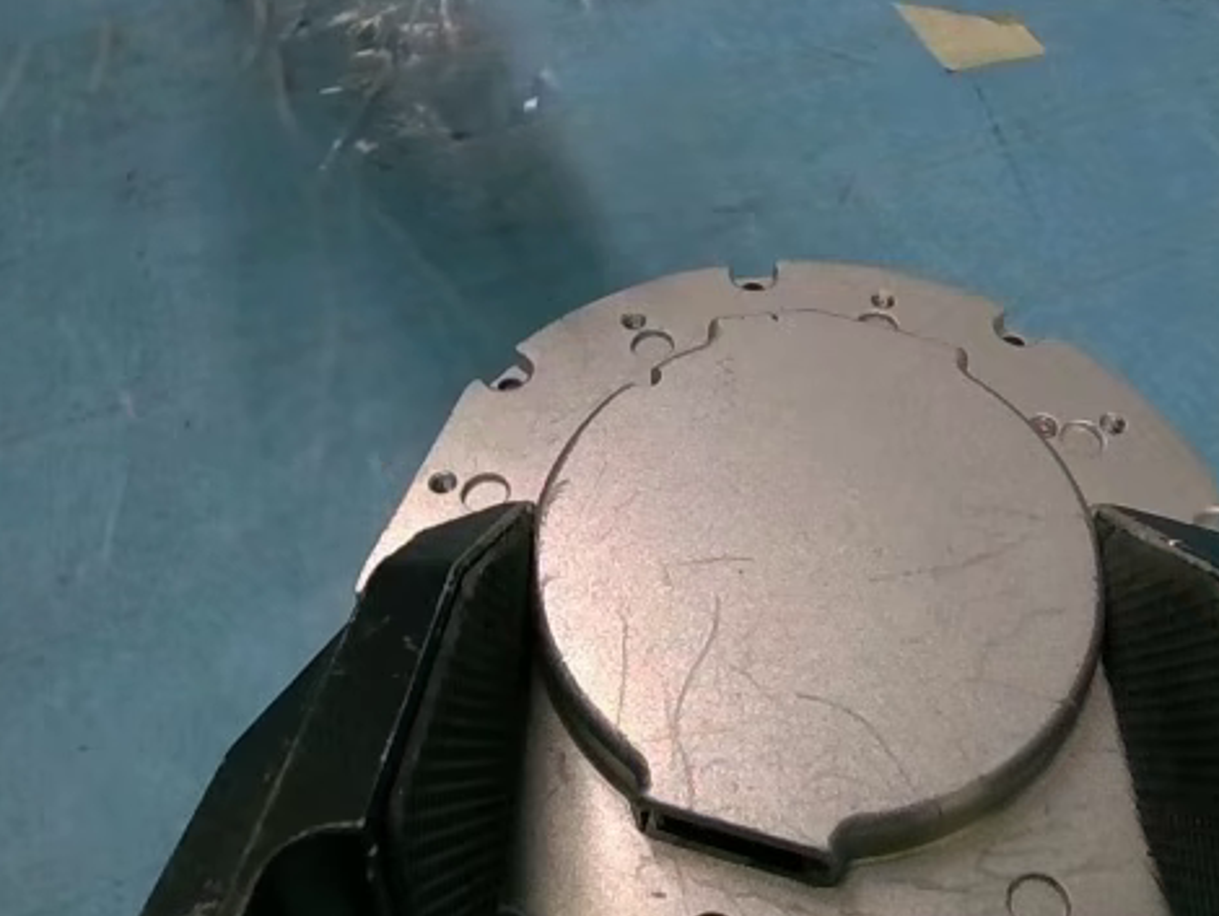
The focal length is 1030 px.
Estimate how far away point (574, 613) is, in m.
0.093
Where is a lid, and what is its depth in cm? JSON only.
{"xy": [815, 577], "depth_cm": 9.5}
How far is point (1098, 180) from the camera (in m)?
0.208
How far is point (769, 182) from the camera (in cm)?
21.1
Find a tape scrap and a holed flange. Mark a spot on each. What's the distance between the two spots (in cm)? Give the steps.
Tape scrap: pixel (968, 37), depth ≈ 23.7 cm
Holed flange: pixel (636, 346), depth ≈ 12.0 cm
Offset across the image ≈ 10.7 cm
Depth offset = 23.7 − 12.0 = 11.7 cm
Distance = √(offset across the image² + depth offset²) = √(10.7² + 11.7²) = 15.9 cm
